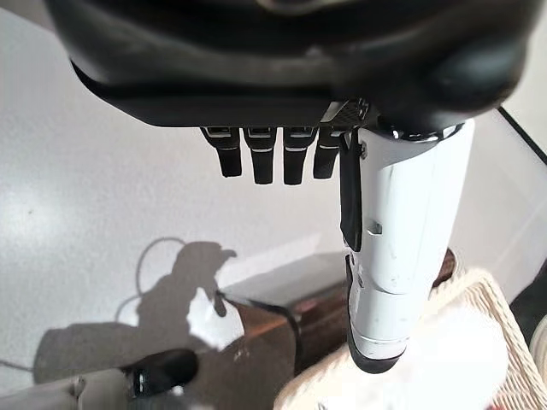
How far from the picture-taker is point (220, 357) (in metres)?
0.569

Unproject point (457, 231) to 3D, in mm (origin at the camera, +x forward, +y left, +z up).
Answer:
(1014, -646, -109)

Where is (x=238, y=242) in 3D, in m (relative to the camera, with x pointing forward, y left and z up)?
(0.674, 0.102, -0.098)

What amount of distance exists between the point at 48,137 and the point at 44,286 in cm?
33.6

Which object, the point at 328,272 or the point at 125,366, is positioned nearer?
the point at 125,366

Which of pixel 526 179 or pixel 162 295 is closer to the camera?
pixel 162 295

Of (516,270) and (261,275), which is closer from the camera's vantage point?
(261,275)

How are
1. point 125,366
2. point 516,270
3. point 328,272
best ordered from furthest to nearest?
1. point 516,270
2. point 328,272
3. point 125,366

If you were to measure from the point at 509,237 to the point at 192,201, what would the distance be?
1203 millimetres

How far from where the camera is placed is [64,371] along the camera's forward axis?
491 millimetres

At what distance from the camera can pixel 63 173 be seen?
0.613 meters

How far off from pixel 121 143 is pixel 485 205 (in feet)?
4.257

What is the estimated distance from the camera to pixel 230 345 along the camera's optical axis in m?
0.583

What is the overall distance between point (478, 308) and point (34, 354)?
0.705m

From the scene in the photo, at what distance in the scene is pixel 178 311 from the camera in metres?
0.578

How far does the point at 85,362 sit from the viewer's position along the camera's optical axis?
0.504m

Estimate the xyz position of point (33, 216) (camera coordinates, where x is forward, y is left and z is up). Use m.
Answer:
(0.568, 0.507, -0.030)

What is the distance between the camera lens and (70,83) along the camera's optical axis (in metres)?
0.692

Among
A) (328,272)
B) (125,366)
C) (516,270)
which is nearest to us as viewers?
(125,366)

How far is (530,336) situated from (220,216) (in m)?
0.621

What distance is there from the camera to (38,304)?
0.517 metres

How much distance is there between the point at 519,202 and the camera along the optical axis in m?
1.194

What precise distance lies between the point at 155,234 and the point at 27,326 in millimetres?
266
